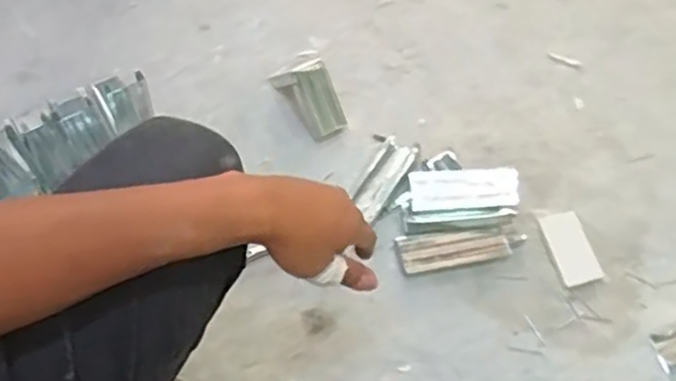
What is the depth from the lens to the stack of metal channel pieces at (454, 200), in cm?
87.9
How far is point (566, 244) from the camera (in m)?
0.88
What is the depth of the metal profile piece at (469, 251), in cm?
86.2
